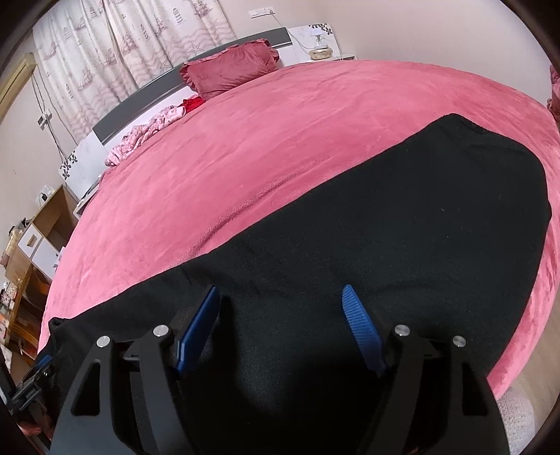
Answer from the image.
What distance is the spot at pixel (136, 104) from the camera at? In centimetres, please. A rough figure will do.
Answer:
116
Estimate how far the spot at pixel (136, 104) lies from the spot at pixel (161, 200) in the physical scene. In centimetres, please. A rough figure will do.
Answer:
158
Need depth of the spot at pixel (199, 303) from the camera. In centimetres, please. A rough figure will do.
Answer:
10
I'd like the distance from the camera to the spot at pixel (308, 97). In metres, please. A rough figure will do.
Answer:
0.40
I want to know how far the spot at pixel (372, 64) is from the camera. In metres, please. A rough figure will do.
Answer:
0.59
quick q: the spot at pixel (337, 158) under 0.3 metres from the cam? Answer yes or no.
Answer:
yes
